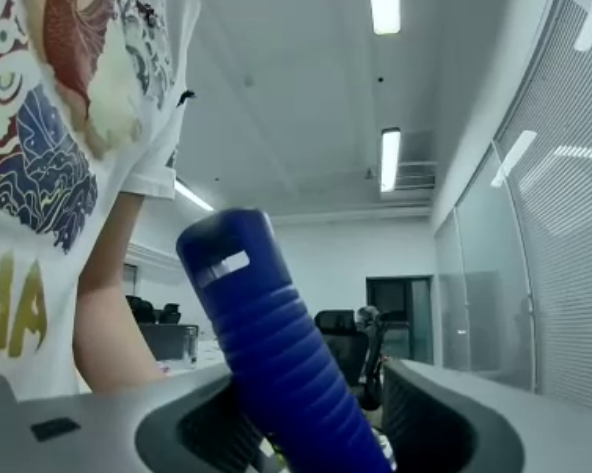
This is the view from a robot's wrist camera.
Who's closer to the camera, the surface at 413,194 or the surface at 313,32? the surface at 313,32
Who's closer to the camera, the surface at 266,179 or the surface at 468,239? the surface at 468,239
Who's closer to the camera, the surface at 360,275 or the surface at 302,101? the surface at 302,101
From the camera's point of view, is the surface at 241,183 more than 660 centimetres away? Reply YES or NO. NO
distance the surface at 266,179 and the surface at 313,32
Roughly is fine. roughly 227 centimetres
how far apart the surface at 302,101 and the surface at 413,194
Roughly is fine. roughly 248 centimetres
